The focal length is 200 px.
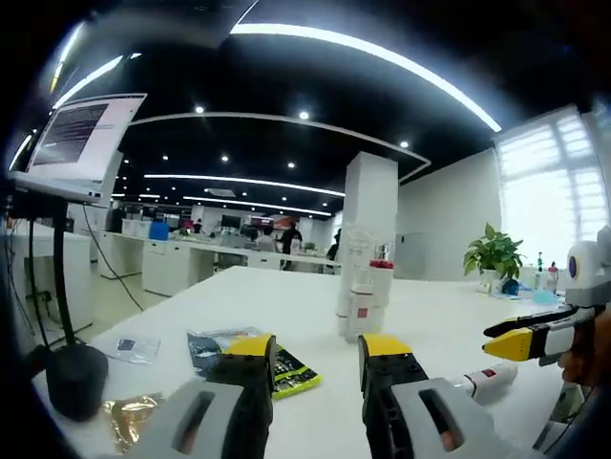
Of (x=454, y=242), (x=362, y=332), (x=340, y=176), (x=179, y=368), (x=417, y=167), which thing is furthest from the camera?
(x=340, y=176)

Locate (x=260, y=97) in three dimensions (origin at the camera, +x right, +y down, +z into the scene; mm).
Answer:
(-696, -1865, 2057)

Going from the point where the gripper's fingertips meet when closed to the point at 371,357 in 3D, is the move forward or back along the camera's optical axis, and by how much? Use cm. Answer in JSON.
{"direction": "back", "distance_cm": 4.0}

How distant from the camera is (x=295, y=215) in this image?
16.678ft

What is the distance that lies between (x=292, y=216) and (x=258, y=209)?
93.4cm

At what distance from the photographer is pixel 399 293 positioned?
0.729 meters

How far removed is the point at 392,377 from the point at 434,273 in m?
3.011

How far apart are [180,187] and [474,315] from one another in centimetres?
625.9

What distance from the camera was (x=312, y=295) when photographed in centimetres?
58.6

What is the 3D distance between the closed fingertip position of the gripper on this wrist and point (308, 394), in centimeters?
9.3

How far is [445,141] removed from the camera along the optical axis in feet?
7.153

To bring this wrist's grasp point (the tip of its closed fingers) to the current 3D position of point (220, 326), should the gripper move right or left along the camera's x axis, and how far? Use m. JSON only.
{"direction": "left", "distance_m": 0.141}

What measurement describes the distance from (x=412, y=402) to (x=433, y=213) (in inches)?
129.65

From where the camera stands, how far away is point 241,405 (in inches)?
1.86

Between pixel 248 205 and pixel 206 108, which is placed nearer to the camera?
pixel 206 108

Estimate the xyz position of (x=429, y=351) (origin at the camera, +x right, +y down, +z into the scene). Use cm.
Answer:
(17.3, 16.4, 23.4)

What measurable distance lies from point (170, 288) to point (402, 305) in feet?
8.536

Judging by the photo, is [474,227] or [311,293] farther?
[474,227]

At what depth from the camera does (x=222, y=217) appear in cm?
485.9

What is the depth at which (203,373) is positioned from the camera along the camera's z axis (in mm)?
141

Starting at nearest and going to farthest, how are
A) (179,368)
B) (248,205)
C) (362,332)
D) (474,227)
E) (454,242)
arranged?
(179,368) < (362,332) < (474,227) < (454,242) < (248,205)

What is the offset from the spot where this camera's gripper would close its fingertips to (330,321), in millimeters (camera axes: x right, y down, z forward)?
(35, 102, 240)

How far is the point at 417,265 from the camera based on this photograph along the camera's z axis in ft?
9.549

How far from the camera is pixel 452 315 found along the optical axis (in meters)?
0.415

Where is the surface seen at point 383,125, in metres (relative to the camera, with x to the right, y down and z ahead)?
(0.952, -1.588, 2.332)

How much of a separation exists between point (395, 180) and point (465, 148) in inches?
50.61

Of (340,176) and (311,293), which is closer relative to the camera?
(311,293)
